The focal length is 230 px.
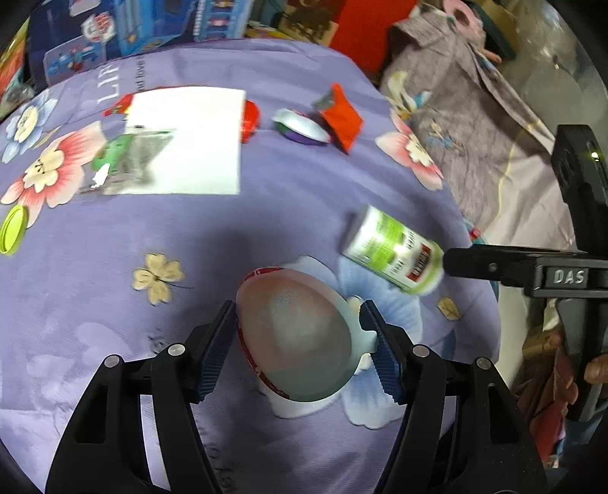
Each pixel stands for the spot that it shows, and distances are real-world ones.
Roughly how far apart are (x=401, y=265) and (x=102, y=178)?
266mm

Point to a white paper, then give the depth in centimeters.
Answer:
[190, 141], 20.2 centimeters

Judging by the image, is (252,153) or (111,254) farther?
(252,153)

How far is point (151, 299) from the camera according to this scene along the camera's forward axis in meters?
0.142

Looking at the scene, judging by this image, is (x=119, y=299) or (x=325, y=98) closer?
(x=119, y=299)

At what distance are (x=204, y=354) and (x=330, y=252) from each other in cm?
15.3

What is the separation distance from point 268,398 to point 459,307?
0.789 ft

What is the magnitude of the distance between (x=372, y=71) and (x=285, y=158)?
53.3 centimetres

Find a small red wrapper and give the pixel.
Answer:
(251, 120)

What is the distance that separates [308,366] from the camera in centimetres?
9.3

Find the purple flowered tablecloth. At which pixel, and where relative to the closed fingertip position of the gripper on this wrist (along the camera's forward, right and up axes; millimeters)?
(266, 213), offset (75, -27, 64)

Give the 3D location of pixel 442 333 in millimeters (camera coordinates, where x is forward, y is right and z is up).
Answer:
(206, 158, -94)

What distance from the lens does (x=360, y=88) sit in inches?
13.69

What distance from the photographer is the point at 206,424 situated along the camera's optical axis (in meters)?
0.114

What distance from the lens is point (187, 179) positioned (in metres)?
0.193

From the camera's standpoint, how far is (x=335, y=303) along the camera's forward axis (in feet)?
0.325

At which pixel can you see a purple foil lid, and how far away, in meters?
(302, 129), 0.250 meters

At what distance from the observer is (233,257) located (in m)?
0.178

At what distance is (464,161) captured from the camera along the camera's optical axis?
1.519 ft

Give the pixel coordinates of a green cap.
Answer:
(13, 228)

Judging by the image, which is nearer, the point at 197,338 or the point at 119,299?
the point at 197,338

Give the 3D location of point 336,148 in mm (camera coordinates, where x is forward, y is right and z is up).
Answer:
(279, 50, 126)
